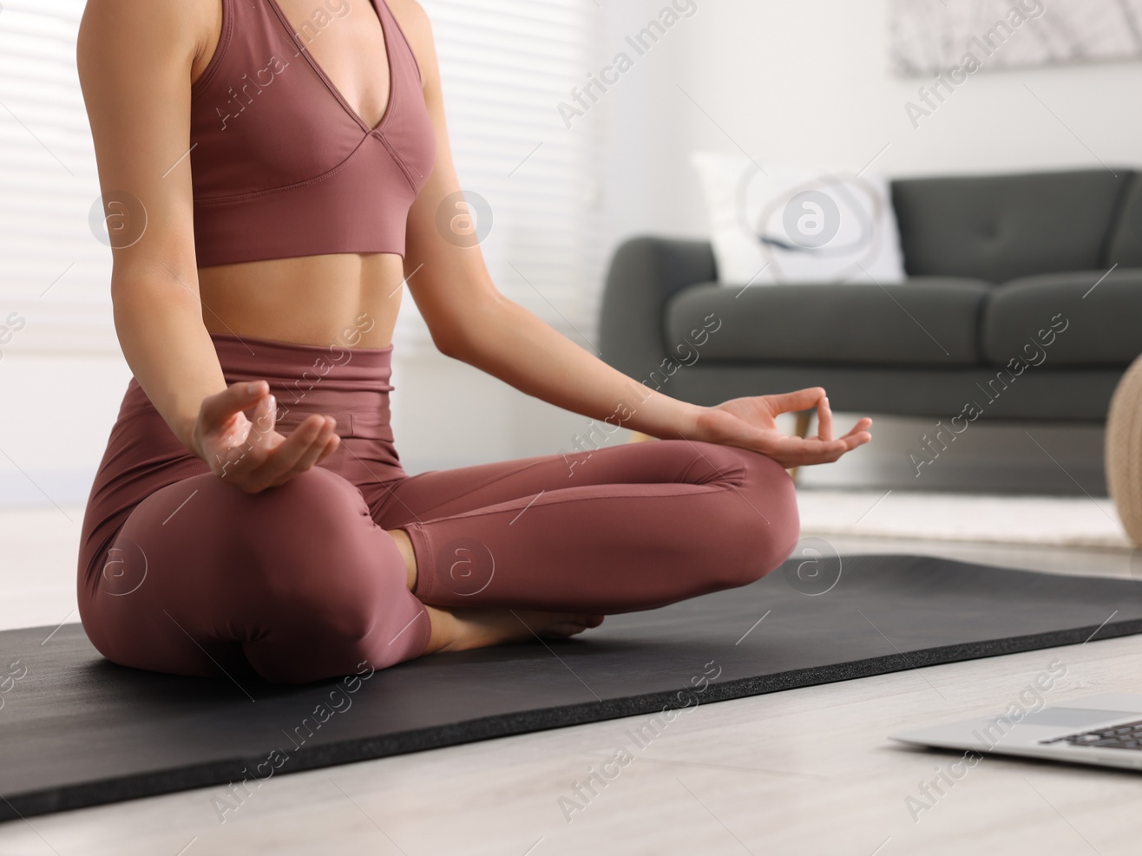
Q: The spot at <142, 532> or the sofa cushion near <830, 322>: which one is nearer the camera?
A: the spot at <142, 532>
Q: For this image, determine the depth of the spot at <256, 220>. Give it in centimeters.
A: 223.3cm
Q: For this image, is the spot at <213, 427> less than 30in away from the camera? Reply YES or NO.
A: NO
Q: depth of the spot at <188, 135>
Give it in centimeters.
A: 218.9cm
